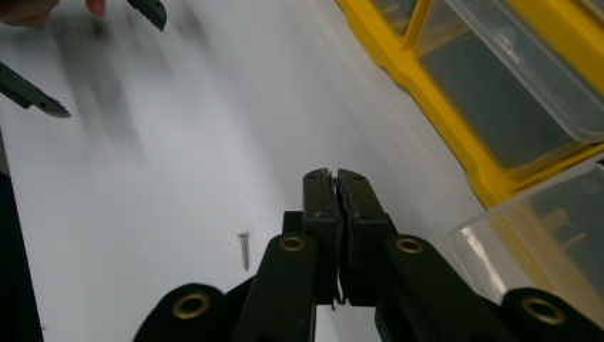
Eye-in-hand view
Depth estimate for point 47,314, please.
8.1 in.
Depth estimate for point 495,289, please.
7.8 in.
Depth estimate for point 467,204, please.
8.5 in.
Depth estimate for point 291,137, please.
9.4 in.
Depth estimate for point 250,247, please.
8.4 in.
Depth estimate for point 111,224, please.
8.8 in.
